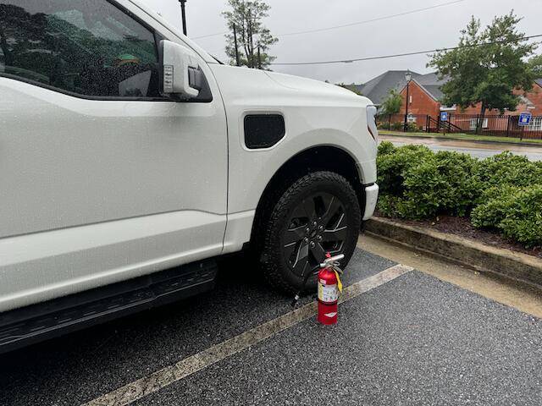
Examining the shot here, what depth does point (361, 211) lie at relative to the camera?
287 cm

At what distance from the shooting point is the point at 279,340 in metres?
2.10

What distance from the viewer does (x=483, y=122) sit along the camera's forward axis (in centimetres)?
3244

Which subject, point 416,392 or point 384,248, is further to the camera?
point 384,248

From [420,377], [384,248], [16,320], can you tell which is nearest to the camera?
[16,320]

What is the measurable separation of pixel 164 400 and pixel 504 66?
36285mm

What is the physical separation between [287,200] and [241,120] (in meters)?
0.59

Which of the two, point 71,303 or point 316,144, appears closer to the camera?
point 71,303

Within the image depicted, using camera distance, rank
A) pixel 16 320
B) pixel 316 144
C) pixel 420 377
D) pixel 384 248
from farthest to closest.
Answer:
pixel 384 248, pixel 316 144, pixel 420 377, pixel 16 320

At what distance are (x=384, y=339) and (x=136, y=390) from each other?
1.37 metres

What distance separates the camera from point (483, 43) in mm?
30016

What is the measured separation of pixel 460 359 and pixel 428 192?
1.92 metres

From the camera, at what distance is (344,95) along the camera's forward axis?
8.40 ft

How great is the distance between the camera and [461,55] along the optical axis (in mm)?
30219

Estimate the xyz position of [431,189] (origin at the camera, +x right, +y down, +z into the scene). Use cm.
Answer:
(156, -13, 348)

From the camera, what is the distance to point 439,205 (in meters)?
3.45

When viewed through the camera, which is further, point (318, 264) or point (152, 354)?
point (318, 264)

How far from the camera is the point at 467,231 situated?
322 cm

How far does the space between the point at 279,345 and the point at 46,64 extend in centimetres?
181

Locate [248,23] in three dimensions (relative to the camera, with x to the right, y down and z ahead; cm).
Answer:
(-206, -1653, 3278)

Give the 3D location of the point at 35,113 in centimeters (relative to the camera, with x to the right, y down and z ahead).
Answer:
(-92, -35, 139)

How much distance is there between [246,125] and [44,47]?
3.17ft

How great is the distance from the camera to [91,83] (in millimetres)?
1576
